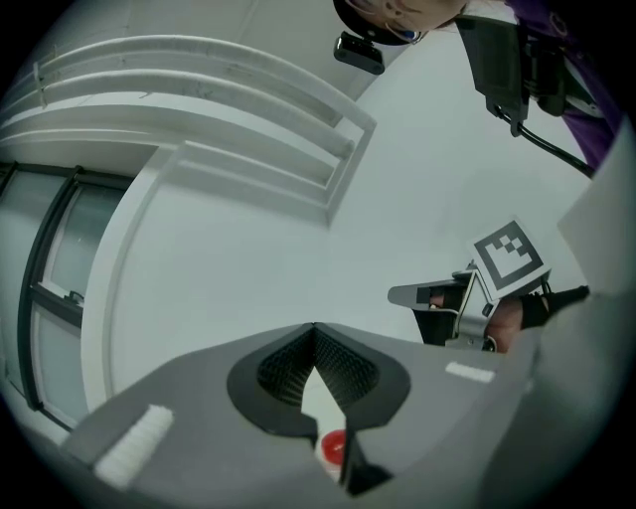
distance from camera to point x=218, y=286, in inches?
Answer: 20.0 inches
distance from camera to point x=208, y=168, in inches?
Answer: 23.1 inches
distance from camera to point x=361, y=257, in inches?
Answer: 26.7 inches
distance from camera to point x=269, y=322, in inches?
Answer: 23.0 inches
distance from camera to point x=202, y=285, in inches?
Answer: 18.7 inches
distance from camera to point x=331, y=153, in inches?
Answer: 32.8 inches
